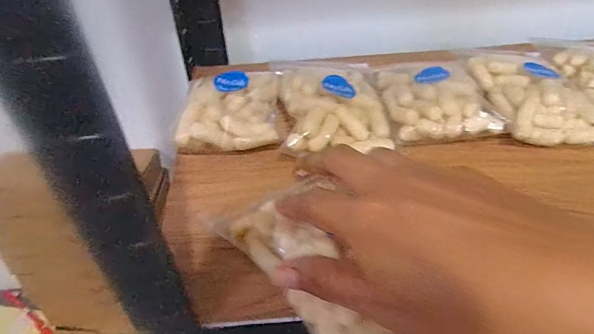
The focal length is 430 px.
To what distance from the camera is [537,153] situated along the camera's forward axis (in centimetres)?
33.3

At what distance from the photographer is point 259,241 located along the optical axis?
0.255 m

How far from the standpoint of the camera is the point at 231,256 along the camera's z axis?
27.2 centimetres

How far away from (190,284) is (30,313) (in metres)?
0.596

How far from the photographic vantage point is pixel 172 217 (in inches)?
11.76

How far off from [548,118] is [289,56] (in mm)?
302

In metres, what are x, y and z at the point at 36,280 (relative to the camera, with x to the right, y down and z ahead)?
(-0.361, 0.157, 0.597)

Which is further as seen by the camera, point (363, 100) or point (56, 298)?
point (56, 298)

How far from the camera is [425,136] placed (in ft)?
1.080

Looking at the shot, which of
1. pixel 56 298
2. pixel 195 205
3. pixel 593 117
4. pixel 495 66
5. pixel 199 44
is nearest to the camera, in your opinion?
pixel 195 205

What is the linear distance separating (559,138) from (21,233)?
596 millimetres

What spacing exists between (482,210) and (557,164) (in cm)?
20.0

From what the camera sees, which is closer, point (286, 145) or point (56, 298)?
point (286, 145)

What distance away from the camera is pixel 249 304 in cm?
25.0

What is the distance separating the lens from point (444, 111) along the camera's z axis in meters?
0.329

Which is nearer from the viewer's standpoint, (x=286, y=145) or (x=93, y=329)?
(x=286, y=145)

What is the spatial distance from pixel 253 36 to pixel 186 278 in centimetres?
30.4

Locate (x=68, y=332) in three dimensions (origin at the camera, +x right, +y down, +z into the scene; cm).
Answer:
(-35.0, 25.3, 66.1)

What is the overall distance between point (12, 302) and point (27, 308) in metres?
0.027

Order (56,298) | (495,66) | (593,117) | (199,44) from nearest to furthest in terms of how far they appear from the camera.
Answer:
(593,117) < (495,66) < (199,44) < (56,298)

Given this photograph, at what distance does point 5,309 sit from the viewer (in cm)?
69.6

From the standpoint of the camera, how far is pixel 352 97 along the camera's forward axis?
1.153 feet

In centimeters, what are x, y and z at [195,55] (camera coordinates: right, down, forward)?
(-10.0, -11.1, 42.8)
